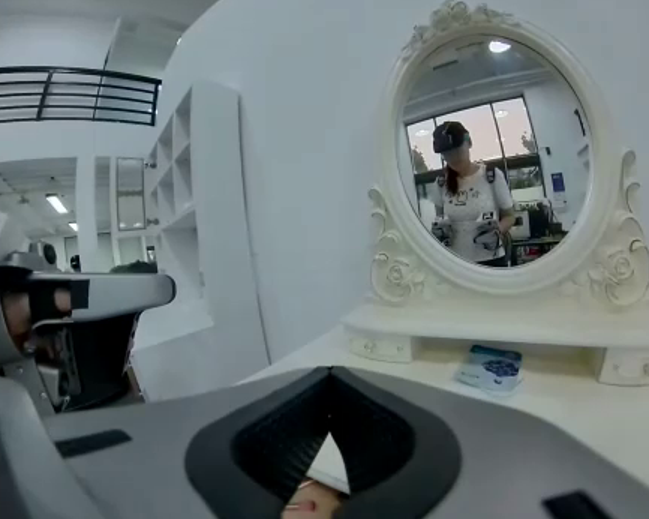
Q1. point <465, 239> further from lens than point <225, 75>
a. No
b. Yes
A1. a

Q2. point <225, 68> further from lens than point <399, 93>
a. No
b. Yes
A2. b

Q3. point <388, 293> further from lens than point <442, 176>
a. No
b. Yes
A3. b

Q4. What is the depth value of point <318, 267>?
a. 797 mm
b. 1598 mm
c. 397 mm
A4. a

